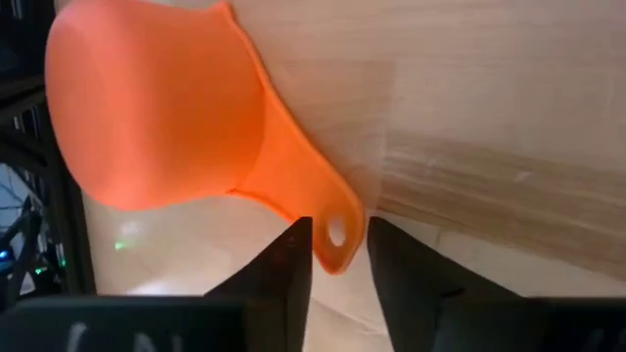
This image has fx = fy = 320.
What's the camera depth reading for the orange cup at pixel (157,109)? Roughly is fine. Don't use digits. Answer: nine centimetres
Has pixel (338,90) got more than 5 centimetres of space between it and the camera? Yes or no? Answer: yes
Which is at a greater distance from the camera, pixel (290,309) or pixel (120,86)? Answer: pixel (120,86)
